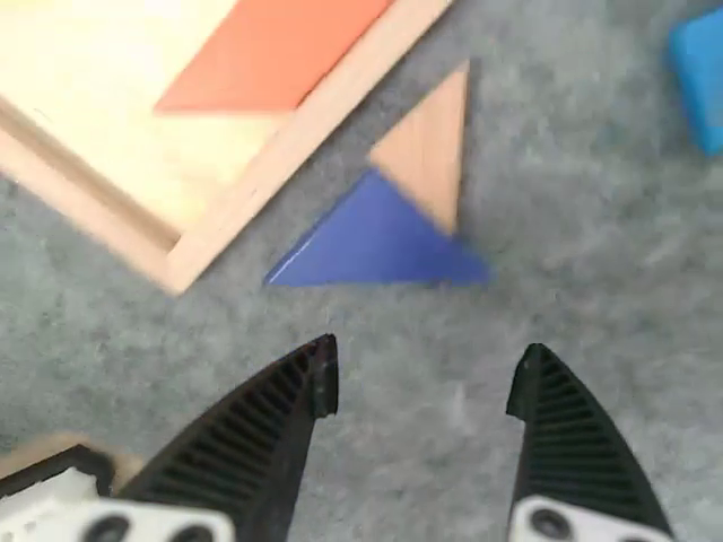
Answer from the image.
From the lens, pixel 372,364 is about 7 inches away.
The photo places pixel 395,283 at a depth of 6 inches.
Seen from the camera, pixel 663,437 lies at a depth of 7 inches.
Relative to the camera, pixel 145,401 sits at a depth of 7 inches.
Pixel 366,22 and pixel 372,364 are 4 inches apart.
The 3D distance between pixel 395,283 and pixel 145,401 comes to 4 inches.
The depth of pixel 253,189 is 5 inches.
